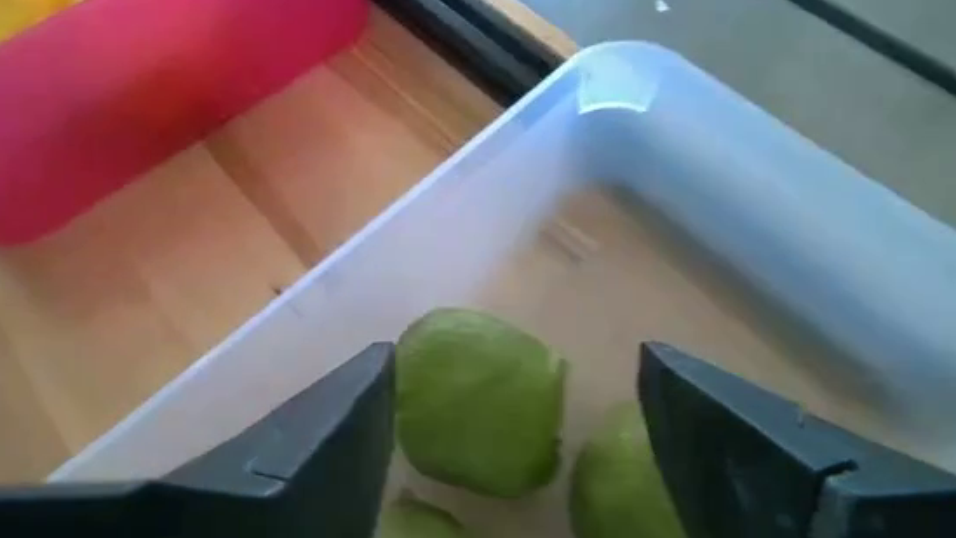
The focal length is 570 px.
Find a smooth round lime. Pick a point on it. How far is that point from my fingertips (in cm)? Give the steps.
Where the fingertips would meet: pixel (530, 366), depth ≈ 10.9 cm
Smooth round lime: pixel (478, 371), depth ≈ 12.9 cm
Forward = object depth − fingertip depth = 12.9 − 10.9 = 2.0 cm
Right of the fingertips ≈ -1.0 cm
Down from the fingertips ≈ 0.5 cm
Total distance = √(forward² + right² + down²) = √(2.0² + (-1.0)² + 0.5²) = 2.3 cm
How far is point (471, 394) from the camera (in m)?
0.128
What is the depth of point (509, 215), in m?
0.162
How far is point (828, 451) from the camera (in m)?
0.065
